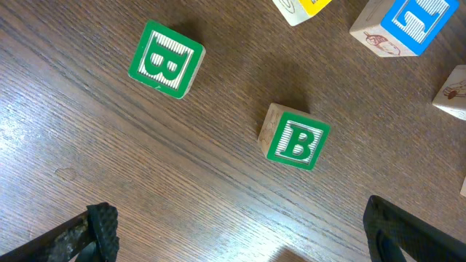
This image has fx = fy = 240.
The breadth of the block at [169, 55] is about 31 mm.
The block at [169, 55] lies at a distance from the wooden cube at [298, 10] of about 73 mm.
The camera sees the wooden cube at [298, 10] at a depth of 126 mm.
